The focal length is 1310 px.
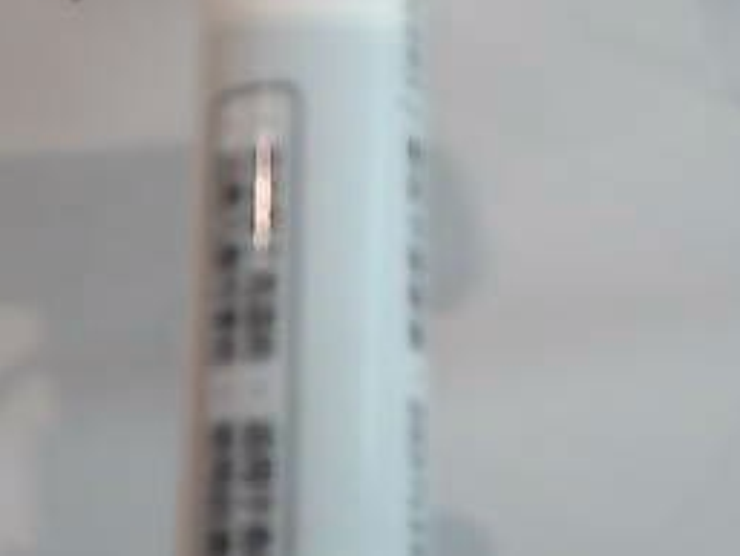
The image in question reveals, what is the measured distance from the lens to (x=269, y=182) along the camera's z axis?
0.089 m

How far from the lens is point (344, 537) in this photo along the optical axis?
82mm

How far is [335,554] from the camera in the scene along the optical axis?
8.2cm

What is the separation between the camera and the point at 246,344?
86 mm

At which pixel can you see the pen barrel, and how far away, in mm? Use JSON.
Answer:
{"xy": [295, 329], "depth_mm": 86}

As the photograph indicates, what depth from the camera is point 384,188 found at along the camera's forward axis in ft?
0.298

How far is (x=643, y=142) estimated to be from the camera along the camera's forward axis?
0.420 meters

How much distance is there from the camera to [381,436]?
8.5 centimetres

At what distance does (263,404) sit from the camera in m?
0.085
